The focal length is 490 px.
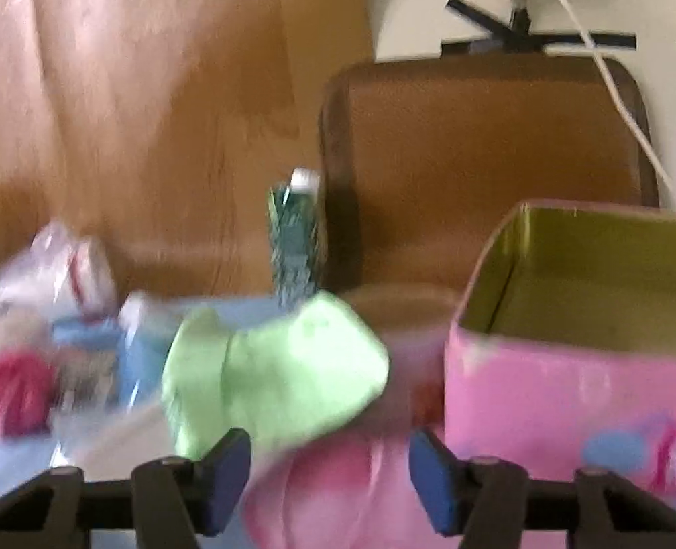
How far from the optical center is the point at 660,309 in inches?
14.15

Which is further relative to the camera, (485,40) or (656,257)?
(485,40)

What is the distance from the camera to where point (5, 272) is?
18.99 inches

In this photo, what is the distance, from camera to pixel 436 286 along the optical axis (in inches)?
20.39

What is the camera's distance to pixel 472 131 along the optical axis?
0.473 m

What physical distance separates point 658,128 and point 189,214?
554 mm

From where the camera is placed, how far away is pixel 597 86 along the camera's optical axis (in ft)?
1.449

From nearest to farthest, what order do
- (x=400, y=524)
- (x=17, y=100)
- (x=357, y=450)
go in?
(x=400, y=524)
(x=357, y=450)
(x=17, y=100)

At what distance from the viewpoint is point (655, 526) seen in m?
0.063

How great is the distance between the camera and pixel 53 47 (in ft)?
1.639

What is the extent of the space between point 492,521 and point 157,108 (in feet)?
1.808

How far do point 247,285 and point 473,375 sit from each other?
40.9 cm

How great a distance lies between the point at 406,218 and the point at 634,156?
26.3cm

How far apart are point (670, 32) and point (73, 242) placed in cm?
72.4

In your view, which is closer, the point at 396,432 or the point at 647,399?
the point at 647,399

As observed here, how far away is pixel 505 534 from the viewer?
0.064 m

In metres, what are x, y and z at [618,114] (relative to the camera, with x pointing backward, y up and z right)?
(-0.447, 0.174, 0.293)

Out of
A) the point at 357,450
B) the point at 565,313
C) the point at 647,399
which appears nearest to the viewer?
the point at 647,399

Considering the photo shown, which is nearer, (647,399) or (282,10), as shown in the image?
(647,399)

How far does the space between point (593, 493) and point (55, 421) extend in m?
0.291

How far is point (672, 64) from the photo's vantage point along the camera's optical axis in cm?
44.5

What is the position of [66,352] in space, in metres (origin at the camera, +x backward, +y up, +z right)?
(-0.398, -0.066, -0.245)

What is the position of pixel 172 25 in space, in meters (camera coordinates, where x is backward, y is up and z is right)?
(-0.479, 0.277, -0.178)
